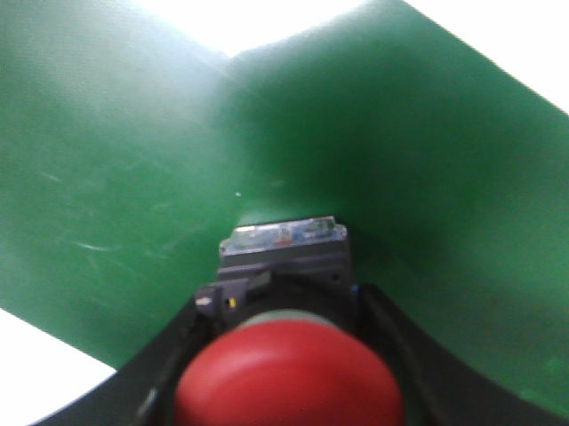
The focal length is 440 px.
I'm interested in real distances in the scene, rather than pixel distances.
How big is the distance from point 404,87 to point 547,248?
0.068 m

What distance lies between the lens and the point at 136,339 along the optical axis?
14.8cm

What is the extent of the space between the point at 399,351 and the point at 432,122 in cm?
7.2

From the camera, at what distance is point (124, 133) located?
0.131m

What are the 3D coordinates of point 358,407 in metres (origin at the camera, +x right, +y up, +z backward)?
(0.012, -0.032, -0.068)

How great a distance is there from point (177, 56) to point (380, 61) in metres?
0.057

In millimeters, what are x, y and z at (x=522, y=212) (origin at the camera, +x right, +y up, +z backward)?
(73, -3, -134)

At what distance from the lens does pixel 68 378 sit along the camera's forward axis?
6.12 inches

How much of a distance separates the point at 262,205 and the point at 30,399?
0.114m

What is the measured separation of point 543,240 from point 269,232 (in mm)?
86

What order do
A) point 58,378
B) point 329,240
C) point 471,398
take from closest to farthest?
point 471,398
point 329,240
point 58,378

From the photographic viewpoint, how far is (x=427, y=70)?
0.124 metres

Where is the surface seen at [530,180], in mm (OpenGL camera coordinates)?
(74, 7, -132)

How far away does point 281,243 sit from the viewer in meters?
0.110

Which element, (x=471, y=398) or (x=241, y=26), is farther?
(x=241, y=26)

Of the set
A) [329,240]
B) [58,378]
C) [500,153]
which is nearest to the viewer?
[329,240]

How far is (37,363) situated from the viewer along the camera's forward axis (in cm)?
15.4

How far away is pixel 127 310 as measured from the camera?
0.145 metres

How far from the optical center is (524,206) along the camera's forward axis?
13.4 centimetres

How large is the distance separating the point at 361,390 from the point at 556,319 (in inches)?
4.21

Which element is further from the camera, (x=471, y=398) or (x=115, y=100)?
(x=115, y=100)

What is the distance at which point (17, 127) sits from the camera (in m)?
0.130

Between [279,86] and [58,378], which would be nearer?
[279,86]
